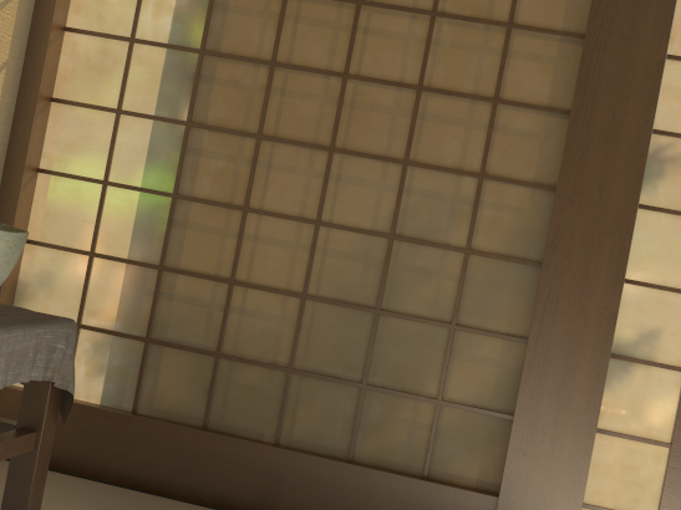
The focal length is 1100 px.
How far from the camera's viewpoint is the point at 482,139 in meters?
3.57

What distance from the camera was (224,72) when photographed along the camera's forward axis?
3778mm

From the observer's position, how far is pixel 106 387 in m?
3.87

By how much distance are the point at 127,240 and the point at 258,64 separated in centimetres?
75

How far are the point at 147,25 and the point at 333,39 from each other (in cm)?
66

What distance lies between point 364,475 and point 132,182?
127 cm

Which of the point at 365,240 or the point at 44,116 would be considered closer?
the point at 365,240

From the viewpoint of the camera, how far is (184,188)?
12.5ft

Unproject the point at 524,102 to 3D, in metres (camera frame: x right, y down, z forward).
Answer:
(0.60, -0.49, 3.53)

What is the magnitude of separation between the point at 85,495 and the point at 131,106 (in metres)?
1.30

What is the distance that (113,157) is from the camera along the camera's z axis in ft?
12.7

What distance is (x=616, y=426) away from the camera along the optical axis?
3.57 meters

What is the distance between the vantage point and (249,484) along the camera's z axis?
3695mm

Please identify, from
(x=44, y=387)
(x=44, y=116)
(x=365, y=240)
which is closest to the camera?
(x=44, y=387)

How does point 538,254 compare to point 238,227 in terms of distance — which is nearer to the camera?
point 538,254

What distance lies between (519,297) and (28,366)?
1518mm

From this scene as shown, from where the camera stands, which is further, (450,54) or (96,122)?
(96,122)

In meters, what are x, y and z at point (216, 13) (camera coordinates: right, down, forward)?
(-0.42, -0.82, 3.79)

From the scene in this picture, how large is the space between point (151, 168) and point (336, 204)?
26.1 inches

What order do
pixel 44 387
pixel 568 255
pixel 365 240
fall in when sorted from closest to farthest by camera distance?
pixel 44 387 < pixel 568 255 < pixel 365 240

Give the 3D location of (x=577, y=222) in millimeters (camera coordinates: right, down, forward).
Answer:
(739, -103, 3401)

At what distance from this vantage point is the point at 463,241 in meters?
3.58

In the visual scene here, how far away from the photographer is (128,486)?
12.2 feet
